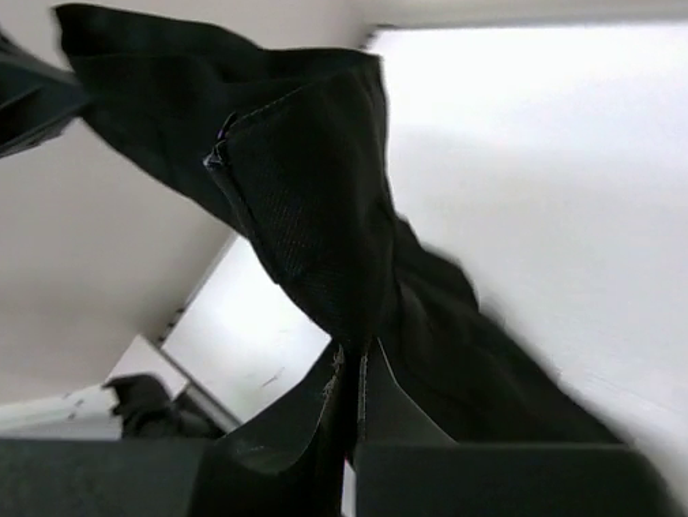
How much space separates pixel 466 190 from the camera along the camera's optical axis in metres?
0.69

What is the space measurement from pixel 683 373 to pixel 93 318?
827mm

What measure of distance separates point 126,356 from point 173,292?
133 millimetres

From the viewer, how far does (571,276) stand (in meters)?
0.55

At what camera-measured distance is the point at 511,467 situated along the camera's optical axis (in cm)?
3.2

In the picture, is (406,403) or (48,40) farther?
(48,40)

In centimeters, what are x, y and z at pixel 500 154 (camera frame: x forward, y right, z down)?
(68.5, 20.3, -13.4)

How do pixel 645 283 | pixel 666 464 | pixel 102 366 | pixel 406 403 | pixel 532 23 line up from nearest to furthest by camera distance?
pixel 406 403 → pixel 666 464 → pixel 645 283 → pixel 532 23 → pixel 102 366

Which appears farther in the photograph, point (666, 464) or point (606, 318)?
point (606, 318)

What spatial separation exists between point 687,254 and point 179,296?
30.99 inches

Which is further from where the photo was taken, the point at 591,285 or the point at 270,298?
the point at 270,298

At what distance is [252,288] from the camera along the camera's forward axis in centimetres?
84.7

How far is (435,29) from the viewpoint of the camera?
91.0 centimetres

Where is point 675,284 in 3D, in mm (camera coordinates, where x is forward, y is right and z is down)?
(480, 311, 24)

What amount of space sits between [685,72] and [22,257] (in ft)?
2.95

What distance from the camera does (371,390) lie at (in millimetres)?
100

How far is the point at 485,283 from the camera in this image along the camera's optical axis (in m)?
0.60

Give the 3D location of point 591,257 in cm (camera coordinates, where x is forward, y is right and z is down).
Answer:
(54.2, 25.9, -0.1)

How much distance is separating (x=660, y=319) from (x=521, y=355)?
0.13 meters

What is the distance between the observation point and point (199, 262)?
97.5 cm

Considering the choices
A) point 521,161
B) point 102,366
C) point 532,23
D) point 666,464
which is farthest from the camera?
point 102,366

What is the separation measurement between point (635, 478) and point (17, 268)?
90.3cm

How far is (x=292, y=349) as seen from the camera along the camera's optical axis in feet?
2.40
